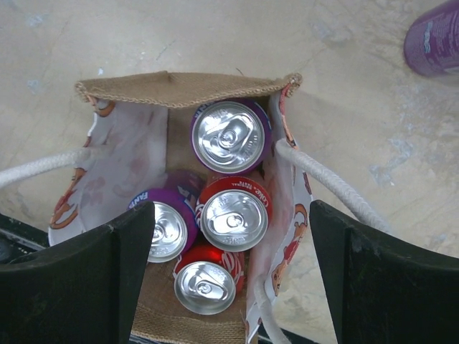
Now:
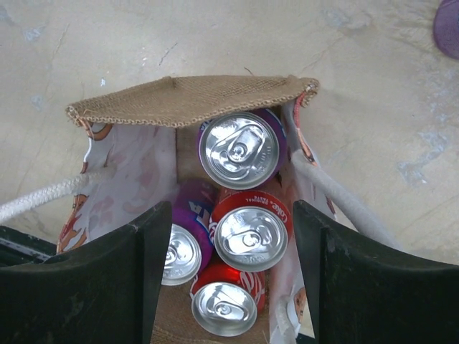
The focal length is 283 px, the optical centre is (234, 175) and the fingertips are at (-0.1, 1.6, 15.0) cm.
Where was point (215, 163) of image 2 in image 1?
[206, 148]
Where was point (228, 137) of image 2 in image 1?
[219, 125]
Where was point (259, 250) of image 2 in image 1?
[241, 231]
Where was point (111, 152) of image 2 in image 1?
[111, 131]
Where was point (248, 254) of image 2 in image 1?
[231, 235]
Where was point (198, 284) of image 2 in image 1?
[181, 264]
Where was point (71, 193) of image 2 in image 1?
[73, 163]
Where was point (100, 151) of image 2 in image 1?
[103, 128]
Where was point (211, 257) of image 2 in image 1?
[196, 237]
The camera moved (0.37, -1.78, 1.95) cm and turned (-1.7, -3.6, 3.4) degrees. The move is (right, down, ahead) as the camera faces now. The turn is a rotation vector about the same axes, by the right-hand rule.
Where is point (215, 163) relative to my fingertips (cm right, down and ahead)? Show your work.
In image 1: (206, 148)
Lens distortion: small
With the camera's turn undone = (206, 148) rotated by (1.7, 3.6, -3.4) degrees = (222, 141)
Parallax in y = 141 − 163 = -22 px
Pixels from centre = 141 − 175 = -34 px
Depth = (focal length × move down − pixels from centre × move ahead) ÷ parallax = (283 × (-1.78) − (-34) × 1.95) ÷ (-22) = (-503.74 − (-66.3)) ÷ (-22) = -437.44 ÷ (-22) = 19.9 cm
Right of the camera = (x − centre x) × depth ÷ focal length = (215 − 234) × 19.9 ÷ 283 = -1.3 cm
Down from the camera = (y − centre y) × depth ÷ focal length = (163 − 175) × 19.9 ÷ 283 = -0.8 cm
Offset = (right, down, depth) − fingertips = (-1.3, -0.8, 19.9) − (-0.1, 1.6, 15.0) = (-1.2, -2.4, 4.9) cm
If I closed now, would that point be between the fingertips? no
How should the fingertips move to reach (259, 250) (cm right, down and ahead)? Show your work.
In image 1: (241, 231)
Lens distortion: small
With the camera's turn undone = (241, 231) rotated by (1.7, 3.6, -3.4) degrees = (262, 221)
Parallax in y = 221 − 250 = -29 px
Pixels from centre = 221 − 175 = 46 px
Depth = (focal length × move down − pixels from centre × move ahead) ÷ parallax = (283 × (-1.78) − 46 × 1.95) ÷ (-29) = (-503.74 − 89.7) ÷ (-29) = -593.44 ÷ (-29) = 20.5 cm
Right of the camera = (x − centre x) × depth ÷ focal length = (259 − 234) × 20.5 ÷ 283 = 1.8 cm
Down from the camera = (y − centre y) × depth ÷ focal length = (250 − 175) × 20.5 ÷ 283 = 5.4 cm
Offset = (right, down, depth) − fingertips = (1.8, 5.4, 20.5) − (-0.1, 1.6, 15.0) = (1.9, 3.8, 5.5) cm
If I closed now, would that point be between the fingertips? no
